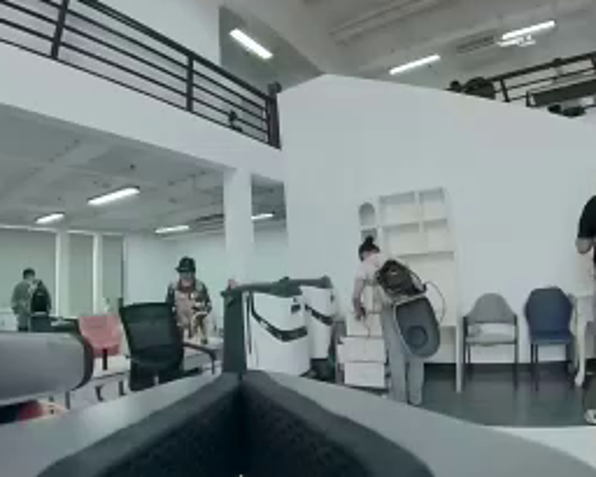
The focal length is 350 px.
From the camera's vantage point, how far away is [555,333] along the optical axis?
279.1 cm

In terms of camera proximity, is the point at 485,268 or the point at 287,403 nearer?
the point at 287,403

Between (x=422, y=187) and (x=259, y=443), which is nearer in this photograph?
(x=259, y=443)

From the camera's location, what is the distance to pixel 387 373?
2.827 metres

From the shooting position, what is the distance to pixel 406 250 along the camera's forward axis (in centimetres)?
343.7

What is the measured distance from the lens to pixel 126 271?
4608 millimetres

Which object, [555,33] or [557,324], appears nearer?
[557,324]

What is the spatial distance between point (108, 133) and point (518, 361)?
3.924 meters

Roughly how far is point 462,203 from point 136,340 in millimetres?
3041

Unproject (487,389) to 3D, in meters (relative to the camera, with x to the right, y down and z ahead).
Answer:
(1.575, 1.258, 2.714)

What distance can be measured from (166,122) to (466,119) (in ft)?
9.505

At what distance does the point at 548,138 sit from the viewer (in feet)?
9.811

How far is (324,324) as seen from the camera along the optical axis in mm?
3312

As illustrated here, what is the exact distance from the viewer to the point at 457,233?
3.269 metres

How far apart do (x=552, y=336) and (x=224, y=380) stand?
3.602 m

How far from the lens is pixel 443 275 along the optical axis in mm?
3274

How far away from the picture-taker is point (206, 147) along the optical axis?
308.4 cm

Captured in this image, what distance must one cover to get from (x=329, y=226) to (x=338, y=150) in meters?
0.865

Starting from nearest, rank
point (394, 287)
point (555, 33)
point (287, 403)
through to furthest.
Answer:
point (287, 403), point (394, 287), point (555, 33)

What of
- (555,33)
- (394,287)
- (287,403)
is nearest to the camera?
(287,403)

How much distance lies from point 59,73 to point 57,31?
33.9 cm

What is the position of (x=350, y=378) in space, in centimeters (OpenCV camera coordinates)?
(46.2, 120.1, 298.1)

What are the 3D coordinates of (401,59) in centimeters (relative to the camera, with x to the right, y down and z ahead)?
(177.1, -290.0, 531.7)
